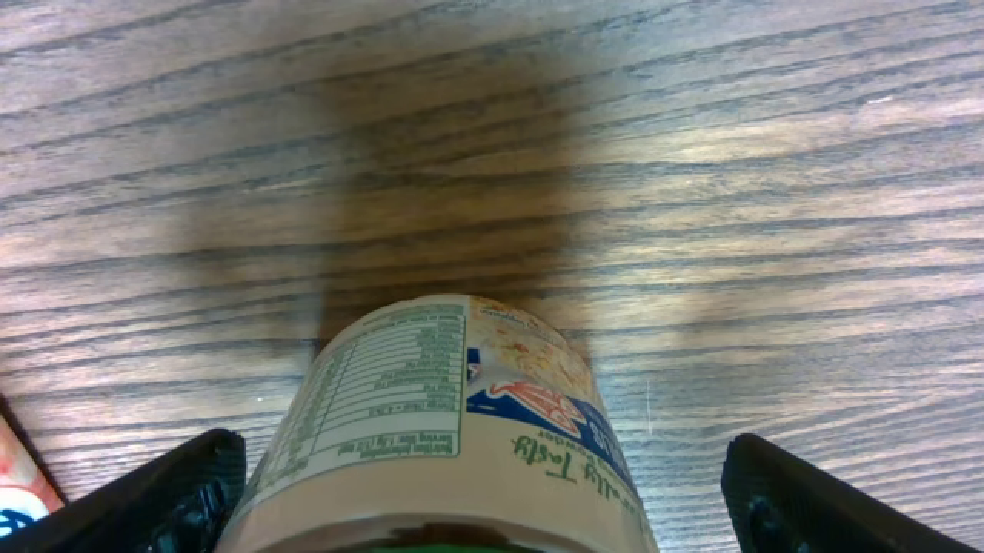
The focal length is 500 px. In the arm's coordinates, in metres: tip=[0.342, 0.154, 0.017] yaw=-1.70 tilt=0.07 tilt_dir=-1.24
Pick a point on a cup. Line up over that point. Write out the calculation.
Cup: at (446, 446)
Where the gripper would land: (481, 387)
Gap right in the picture ≈ -0.007 m
Gap up in the picture ≈ 0.022 m (measured in the arm's xy plane; from this camera angle, the point appears below the landing spot)
Picture right, in the arm's axes = (cos(yaw), sin(yaw)) = (cos(-1.70), sin(-1.70)) = (-0.129, -0.992)
Picture up, in the arm's axes = (-sin(yaw), cos(yaw)) = (0.992, -0.129)
Move = gap right × picture right + gap up × picture up = -0.007 × (-0.129, -0.992) + 0.022 × (0.992, -0.129) = (0.023, 0.004) m
New position = tip + move = (0.342, 0.154) + (0.023, 0.004) = (0.365, 0.158) m
Length of the move = √(0.023² + 0.004²) = 0.023 m
Lined up before the move (within 0.02 m)? 0.023 ≥ 0.02, so no
